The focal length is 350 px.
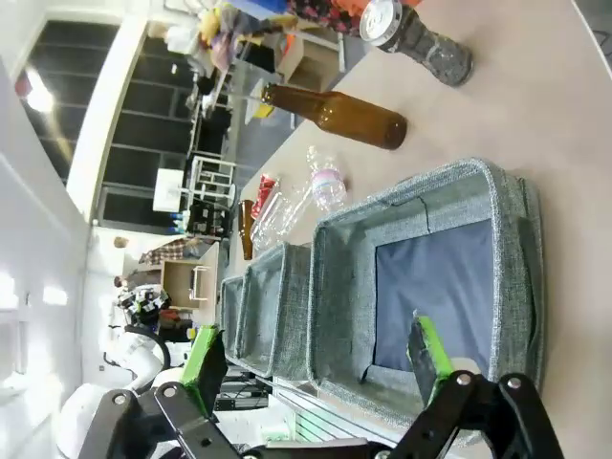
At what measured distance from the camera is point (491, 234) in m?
0.299

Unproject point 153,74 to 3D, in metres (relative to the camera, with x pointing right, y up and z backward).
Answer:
(-2.829, 3.011, -5.467)

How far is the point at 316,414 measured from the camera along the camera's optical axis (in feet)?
2.776

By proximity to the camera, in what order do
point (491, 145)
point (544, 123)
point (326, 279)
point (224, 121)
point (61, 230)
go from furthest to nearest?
1. point (224, 121)
2. point (61, 230)
3. point (326, 279)
4. point (491, 145)
5. point (544, 123)

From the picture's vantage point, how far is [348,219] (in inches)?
17.09

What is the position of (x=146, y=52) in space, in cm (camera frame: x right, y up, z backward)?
(-299.4, 346.4, -535.3)

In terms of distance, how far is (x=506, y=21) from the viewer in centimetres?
28.2

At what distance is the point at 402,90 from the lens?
1.493 feet

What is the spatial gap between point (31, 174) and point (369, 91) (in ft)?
11.538

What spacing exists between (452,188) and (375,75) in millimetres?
313

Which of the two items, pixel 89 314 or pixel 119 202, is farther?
pixel 119 202

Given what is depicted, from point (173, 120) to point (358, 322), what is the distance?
20.590 feet

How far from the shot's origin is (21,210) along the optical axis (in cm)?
249.0

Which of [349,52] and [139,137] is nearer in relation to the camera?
[349,52]

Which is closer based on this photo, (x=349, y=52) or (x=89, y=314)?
(x=349, y=52)

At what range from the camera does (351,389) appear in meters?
0.375

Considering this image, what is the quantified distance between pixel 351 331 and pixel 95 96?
19.732ft

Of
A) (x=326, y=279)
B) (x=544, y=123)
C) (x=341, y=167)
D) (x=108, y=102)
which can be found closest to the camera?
(x=544, y=123)

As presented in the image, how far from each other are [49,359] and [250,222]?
4.003 metres

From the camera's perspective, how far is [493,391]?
0.097m

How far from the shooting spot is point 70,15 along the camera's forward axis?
3946 millimetres

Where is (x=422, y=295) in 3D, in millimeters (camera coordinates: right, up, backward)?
(131, -66, -378)

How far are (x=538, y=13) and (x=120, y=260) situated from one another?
20.060 feet
